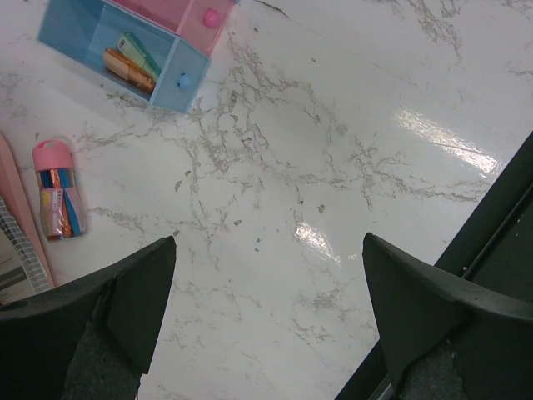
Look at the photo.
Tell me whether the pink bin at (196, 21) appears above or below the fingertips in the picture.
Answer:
above
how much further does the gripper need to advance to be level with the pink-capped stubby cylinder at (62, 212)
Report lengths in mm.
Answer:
174
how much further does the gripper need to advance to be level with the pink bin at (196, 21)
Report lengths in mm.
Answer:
282
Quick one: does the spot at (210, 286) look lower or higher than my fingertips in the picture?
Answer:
lower
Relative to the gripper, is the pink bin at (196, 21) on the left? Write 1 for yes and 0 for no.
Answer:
1
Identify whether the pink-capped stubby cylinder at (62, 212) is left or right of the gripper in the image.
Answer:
left
